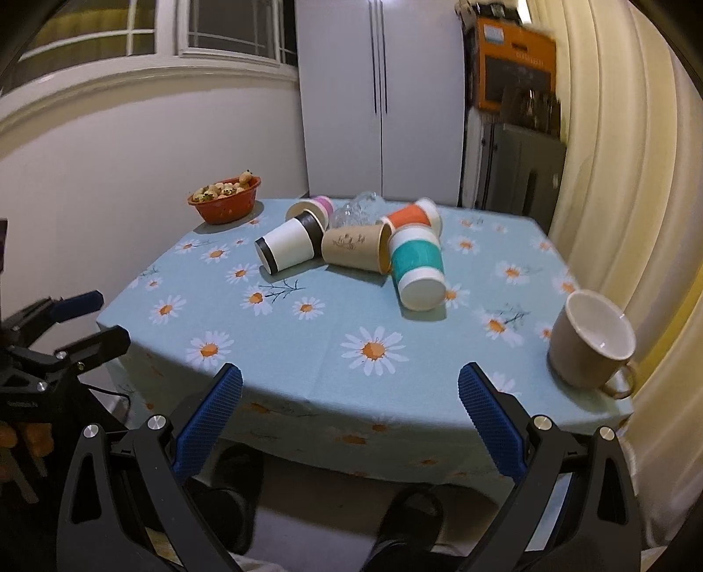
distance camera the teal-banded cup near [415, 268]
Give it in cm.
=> The depth is 29 centimetres.
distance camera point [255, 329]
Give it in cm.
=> The depth is 30 centimetres.
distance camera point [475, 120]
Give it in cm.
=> The depth is 113 centimetres.
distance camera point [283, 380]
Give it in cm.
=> The depth is 25 centimetres.
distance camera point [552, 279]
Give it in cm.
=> The depth is 35 centimetres.
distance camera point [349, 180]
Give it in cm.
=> The depth is 167 centimetres.
